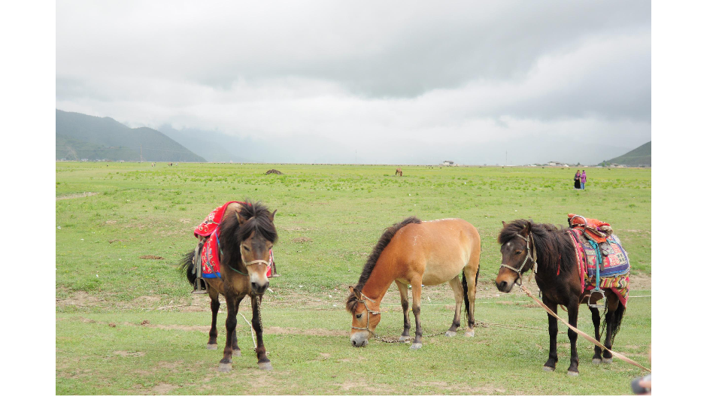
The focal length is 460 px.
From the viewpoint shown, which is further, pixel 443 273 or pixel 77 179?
pixel 77 179

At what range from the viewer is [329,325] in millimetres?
10039

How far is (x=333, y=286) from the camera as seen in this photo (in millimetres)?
14203

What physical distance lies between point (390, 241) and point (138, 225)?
14.9 metres

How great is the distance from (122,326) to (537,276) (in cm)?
782

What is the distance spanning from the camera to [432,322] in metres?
10.7

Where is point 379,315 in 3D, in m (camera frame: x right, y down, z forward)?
(0.35, 2.11, 8.71)

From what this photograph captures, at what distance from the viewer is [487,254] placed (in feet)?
59.0

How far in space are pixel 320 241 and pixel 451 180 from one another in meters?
37.2

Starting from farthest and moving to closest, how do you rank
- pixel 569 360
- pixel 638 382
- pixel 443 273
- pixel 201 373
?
pixel 443 273
pixel 569 360
pixel 201 373
pixel 638 382

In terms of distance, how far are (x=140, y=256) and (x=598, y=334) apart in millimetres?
14006

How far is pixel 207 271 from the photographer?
7281 mm

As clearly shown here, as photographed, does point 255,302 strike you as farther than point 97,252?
No

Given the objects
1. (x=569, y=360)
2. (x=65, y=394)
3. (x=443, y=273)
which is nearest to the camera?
(x=65, y=394)

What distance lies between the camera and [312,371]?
675cm

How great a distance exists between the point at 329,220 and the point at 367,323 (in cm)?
1424

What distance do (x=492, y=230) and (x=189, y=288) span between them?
12.8 meters

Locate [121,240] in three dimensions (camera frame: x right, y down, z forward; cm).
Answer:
(-939, 149, 1820)

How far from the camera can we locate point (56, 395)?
5.45 meters

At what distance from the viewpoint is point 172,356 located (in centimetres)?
737

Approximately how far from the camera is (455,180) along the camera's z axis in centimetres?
5488

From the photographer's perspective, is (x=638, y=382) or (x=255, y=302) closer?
(x=638, y=382)

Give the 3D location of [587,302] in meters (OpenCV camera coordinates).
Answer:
(3.89, 1.72, 7.99)
